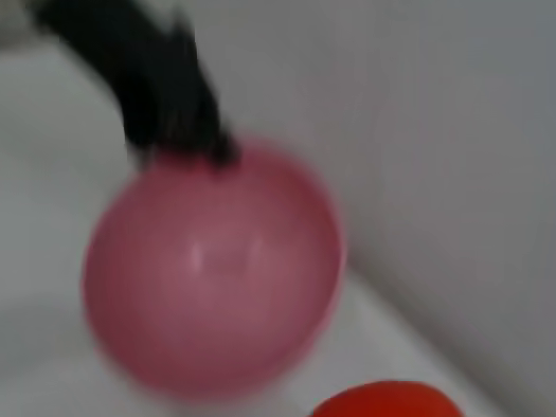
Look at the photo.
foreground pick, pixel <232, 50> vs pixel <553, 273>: Pixel <553, 273>.
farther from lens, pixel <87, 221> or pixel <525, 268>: Pixel <87, 221>.
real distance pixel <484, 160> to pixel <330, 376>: 20cm.
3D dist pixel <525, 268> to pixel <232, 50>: 32cm.
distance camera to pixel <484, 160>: 45cm.
